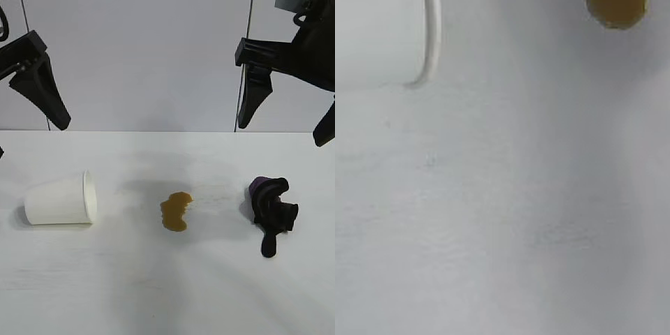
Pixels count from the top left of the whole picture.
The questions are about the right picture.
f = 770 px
Tell me how far into the scene the spot at (476, 12) sits, measured from the camera.

269 mm

The spot at (608, 334) — depth?

337 mm

I want the one farther from the camera, the spot at (634, 268) or the spot at (423, 266).

the spot at (634, 268)

Tell me the distance from the viewpoint to the spot at (415, 326).

283 mm

Next, the distance between the spot at (415, 326) and the spot at (634, 268).

105 mm

What's the camera's distance to the spot at (422, 154)?

269 mm

Looking at this photo, what's the depth of the spot at (636, 258)?

337 mm

What's the 3D distance the spot at (422, 154) to the spot at (636, 258)?

117 mm

